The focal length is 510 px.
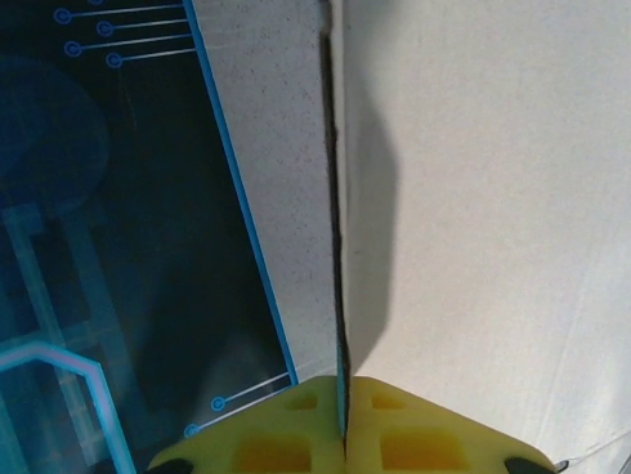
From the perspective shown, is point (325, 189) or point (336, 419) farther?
point (325, 189)

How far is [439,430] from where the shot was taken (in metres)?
0.072

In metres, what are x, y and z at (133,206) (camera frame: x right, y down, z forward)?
(-0.211, -0.035, 0.593)

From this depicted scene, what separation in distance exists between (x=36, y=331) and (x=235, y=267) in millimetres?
225

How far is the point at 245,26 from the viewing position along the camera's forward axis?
0.440m

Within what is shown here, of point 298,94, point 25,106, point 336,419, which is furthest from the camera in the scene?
point 25,106

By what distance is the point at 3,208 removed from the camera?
0.540 metres

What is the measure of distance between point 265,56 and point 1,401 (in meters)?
0.448

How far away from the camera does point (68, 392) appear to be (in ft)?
1.865

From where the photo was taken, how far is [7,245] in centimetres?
54.3

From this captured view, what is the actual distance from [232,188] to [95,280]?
190 millimetres

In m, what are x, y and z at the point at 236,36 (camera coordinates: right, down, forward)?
(-0.074, -0.187, 0.466)

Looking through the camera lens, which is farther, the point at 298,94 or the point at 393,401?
the point at 298,94

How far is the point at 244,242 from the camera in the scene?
64.7 centimetres

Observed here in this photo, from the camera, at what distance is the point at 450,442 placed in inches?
2.79

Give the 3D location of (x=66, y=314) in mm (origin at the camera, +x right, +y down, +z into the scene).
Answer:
(-272, 85, 566)

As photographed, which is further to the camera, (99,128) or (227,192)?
(227,192)

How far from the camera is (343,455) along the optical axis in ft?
0.216

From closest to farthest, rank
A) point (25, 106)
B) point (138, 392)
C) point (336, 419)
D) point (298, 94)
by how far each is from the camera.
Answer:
point (336, 419), point (298, 94), point (25, 106), point (138, 392)

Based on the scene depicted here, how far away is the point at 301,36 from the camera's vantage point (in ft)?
1.157

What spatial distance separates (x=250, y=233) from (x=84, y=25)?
30.5 centimetres

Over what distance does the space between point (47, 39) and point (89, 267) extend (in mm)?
255

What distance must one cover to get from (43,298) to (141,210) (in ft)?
0.452
